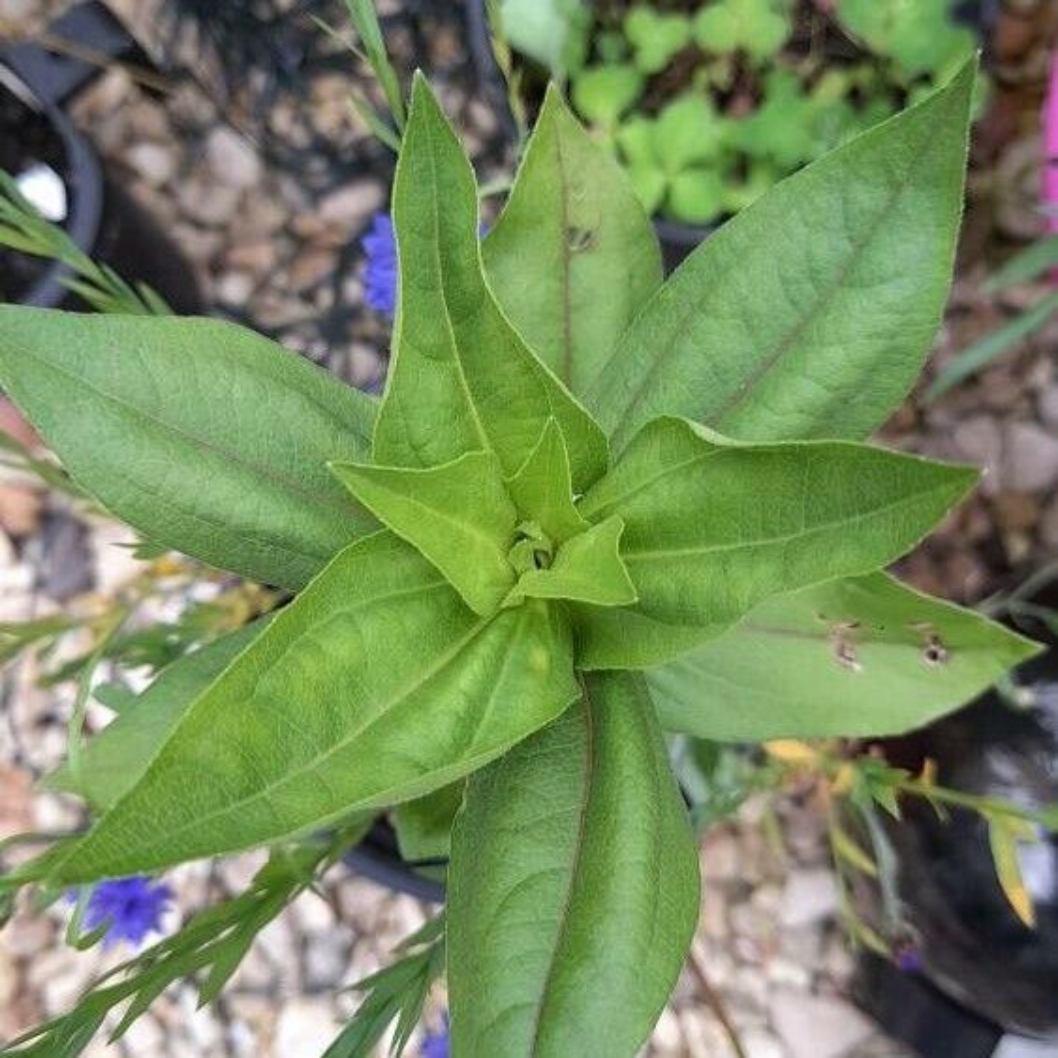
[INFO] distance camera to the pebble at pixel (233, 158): 30.0 in.
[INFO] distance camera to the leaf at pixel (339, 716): 13.6 in.
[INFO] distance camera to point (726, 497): 13.8 in.
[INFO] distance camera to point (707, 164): 25.5 in.
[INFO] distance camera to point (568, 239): 16.1 in.
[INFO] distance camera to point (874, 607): 14.9 in.
